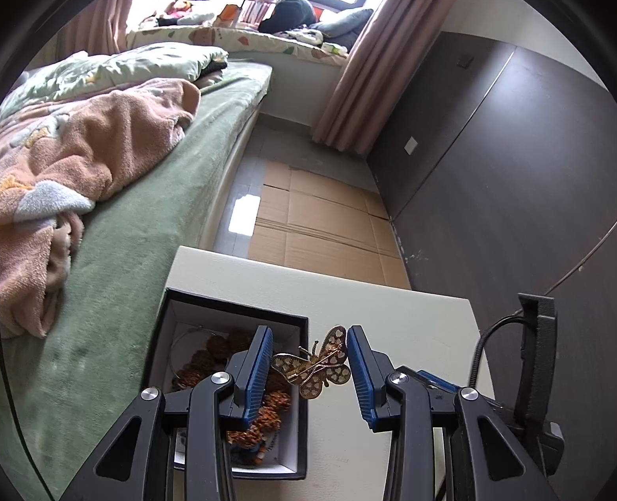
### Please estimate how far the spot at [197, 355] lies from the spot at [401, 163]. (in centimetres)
~137.8 centimetres.

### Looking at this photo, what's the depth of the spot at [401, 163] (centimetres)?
~124.9 centimetres.

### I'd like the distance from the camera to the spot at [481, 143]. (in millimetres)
~705 millimetres.

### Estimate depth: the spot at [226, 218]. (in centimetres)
~88.0 centimetres.

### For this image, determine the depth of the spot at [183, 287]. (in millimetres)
~207 millimetres.

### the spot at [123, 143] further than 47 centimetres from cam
No.

